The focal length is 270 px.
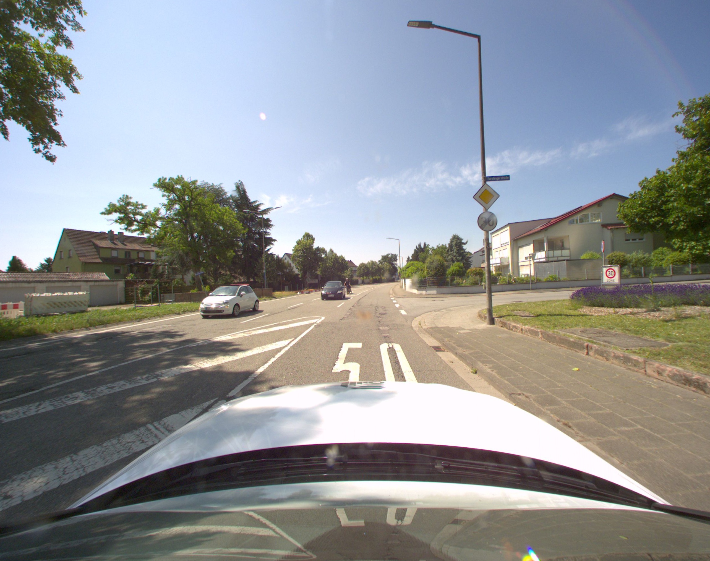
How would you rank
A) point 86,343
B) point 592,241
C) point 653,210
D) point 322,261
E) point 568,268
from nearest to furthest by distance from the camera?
point 86,343, point 653,210, point 568,268, point 592,241, point 322,261

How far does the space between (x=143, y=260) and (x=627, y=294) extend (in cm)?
6302

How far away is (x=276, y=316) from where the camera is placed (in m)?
12.5

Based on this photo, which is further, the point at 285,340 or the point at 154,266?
the point at 154,266

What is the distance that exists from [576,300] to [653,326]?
3.49 metres

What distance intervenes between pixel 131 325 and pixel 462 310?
45.0 ft

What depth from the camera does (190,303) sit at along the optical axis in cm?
1804

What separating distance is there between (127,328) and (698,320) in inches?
635

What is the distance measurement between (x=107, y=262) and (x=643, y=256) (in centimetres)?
6969

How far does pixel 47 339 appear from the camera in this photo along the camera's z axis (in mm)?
8359

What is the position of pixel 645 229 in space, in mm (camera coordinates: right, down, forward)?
(11501, -1974, 10421)

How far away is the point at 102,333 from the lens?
9211 mm

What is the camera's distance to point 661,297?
7145 millimetres

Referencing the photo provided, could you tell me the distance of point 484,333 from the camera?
273 inches

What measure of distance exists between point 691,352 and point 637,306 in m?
4.81

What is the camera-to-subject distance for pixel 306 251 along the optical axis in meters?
50.1

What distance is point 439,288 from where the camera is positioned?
23316 millimetres

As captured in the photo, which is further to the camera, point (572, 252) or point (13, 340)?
point (572, 252)

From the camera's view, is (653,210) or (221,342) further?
(653,210)

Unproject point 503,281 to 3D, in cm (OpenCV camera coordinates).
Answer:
(1292, 12, 2318)

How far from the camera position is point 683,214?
9.07m

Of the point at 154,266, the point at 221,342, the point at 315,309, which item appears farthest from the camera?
the point at 154,266

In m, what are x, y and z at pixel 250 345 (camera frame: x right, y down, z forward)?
(-2.59, 1.59, 6.72)
